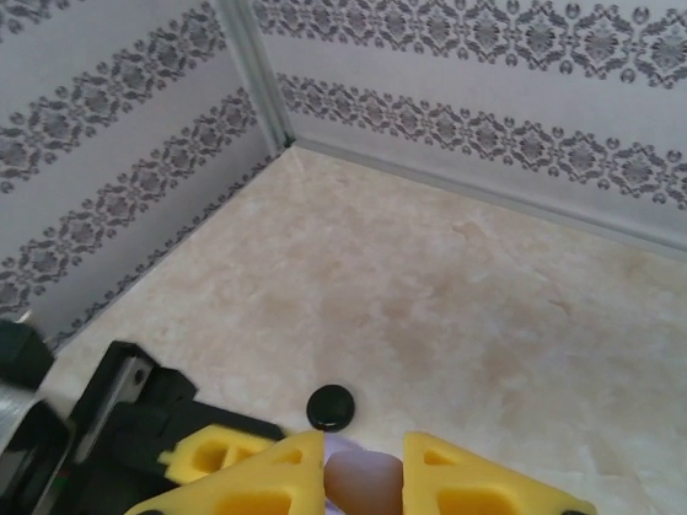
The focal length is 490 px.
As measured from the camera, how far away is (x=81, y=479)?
0.151m

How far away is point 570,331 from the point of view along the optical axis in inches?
18.98

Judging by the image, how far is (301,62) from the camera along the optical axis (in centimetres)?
74.5

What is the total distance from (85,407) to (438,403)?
0.359 meters

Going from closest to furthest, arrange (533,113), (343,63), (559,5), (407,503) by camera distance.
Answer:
(407,503), (559,5), (533,113), (343,63)

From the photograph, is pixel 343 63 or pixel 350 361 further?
pixel 343 63

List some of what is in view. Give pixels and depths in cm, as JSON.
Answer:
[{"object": "black disc", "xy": [331, 406], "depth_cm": 46.9}]

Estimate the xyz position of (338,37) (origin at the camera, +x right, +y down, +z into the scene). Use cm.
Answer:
(-0.6, -29.7, 66.4)

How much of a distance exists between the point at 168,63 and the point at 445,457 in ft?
2.429

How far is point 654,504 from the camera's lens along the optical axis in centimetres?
36.3

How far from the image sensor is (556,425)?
1.387 feet

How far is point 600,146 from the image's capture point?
0.524 meters

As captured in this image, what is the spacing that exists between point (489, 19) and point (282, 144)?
18.27 inches

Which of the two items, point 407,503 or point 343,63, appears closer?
point 407,503

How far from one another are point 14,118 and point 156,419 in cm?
56.7

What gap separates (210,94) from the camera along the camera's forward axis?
0.766 m

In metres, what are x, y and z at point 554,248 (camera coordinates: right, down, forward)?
(0.248, -0.010, 0.558)

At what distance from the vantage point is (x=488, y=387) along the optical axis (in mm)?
462
